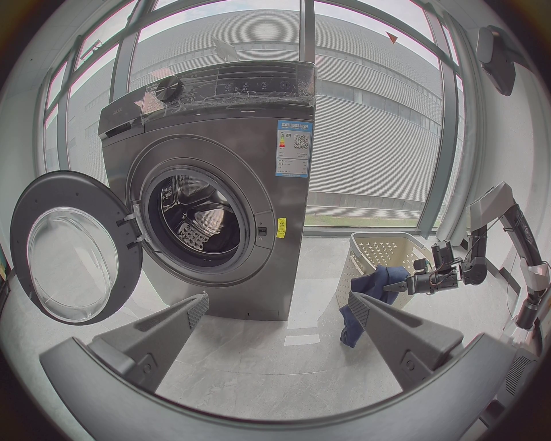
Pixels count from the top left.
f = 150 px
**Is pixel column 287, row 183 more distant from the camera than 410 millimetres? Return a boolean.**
False

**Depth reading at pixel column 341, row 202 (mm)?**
1173 millimetres

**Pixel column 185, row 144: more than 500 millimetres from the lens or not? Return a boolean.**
False

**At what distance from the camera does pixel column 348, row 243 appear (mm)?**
1121 millimetres

